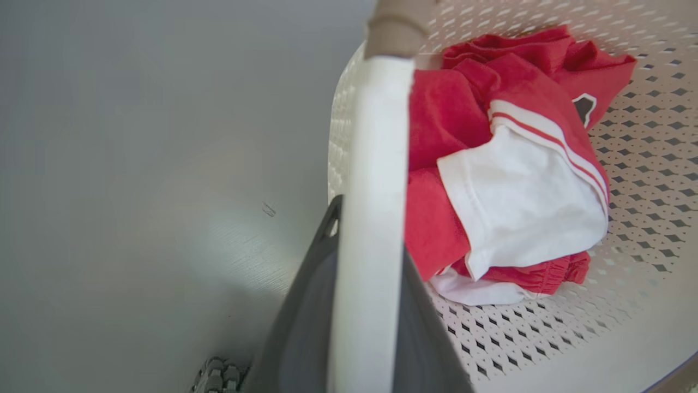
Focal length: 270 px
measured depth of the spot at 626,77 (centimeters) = 18.6
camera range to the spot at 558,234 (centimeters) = 17.1
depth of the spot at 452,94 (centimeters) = 15.9
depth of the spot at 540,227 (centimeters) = 16.6
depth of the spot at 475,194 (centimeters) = 14.8
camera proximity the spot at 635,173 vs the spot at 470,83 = spot at 470,83
